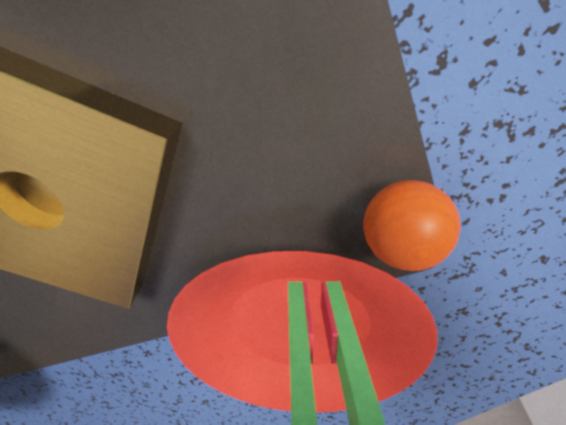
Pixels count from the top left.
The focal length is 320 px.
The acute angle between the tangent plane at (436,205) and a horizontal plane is 63°.
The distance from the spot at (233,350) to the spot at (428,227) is 18 cm.
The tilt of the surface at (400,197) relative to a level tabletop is 76°.
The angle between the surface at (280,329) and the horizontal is 0°.
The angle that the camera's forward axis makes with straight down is 35°.
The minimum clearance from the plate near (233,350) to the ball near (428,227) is 1 cm.
